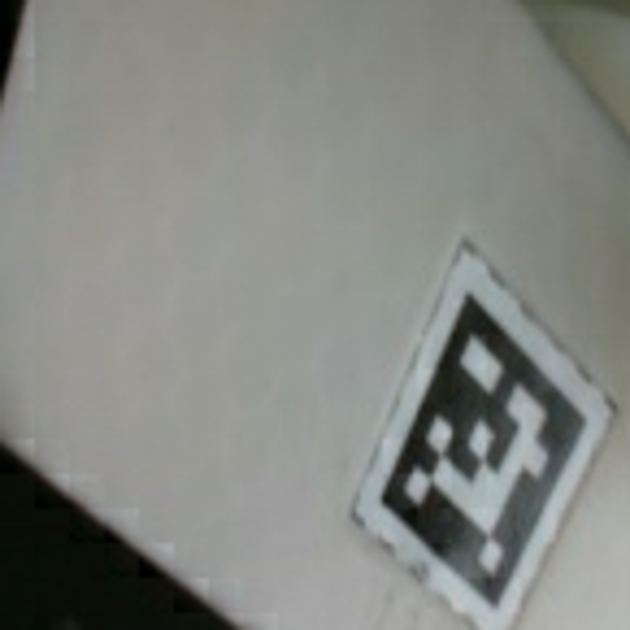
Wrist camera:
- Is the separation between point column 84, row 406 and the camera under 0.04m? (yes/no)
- No.
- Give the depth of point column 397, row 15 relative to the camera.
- That's 7.4cm.
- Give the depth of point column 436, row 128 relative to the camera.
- Approximately 7.6cm.
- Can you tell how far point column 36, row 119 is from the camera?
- About 7.8cm from the camera.
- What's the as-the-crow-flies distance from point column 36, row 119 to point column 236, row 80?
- The distance is about 2.1cm.
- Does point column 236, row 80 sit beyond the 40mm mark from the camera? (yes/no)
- Yes.
